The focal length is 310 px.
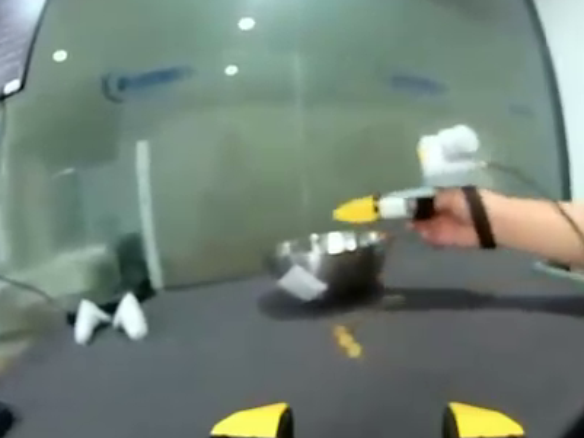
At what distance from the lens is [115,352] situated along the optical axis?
0.368 meters

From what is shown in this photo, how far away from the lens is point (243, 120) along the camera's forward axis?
2.536 feet

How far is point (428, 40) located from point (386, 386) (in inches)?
44.94

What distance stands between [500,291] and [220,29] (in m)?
0.903

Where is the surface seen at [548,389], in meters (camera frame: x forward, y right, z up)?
(0.147, 0.189, -0.128)

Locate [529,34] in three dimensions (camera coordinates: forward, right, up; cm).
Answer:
(111.9, 120.1, 112.5)

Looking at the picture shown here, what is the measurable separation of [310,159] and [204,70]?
38.8 centimetres

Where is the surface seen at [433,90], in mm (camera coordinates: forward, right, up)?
(929, 458, 463)

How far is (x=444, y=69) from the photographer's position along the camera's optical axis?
0.944 metres

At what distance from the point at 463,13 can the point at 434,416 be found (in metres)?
1.450

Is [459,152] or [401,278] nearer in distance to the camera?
[459,152]

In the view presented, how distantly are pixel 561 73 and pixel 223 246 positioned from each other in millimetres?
2011

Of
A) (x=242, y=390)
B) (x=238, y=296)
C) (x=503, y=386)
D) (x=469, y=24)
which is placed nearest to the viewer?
(x=503, y=386)

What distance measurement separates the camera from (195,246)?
2.489 feet

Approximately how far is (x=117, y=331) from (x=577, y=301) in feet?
2.343

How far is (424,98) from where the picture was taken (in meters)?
0.918

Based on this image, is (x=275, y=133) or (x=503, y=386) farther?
(x=275, y=133)

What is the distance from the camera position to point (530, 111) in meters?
1.103

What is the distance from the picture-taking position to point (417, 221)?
1.224ft

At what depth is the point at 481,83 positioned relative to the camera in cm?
99.8

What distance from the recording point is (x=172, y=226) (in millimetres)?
741

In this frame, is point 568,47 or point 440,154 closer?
point 440,154

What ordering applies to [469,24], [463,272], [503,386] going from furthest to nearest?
[469,24] > [463,272] > [503,386]
